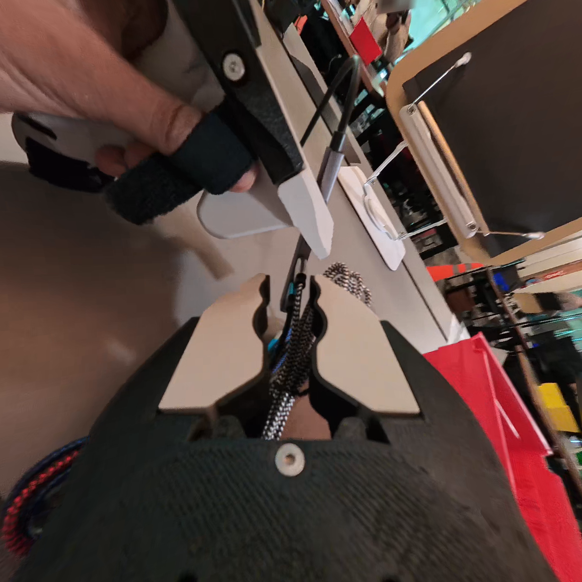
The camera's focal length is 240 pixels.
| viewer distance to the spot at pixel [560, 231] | 34.5 centimeters |
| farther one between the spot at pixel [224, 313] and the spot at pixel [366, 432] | the spot at pixel [224, 313] |
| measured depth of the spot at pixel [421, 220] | 386.4 centimeters |
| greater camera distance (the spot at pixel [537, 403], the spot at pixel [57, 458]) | the spot at pixel [537, 403] |
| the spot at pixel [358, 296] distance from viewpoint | 14.3 centimeters |
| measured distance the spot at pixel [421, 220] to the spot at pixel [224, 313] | 444.9 centimeters |
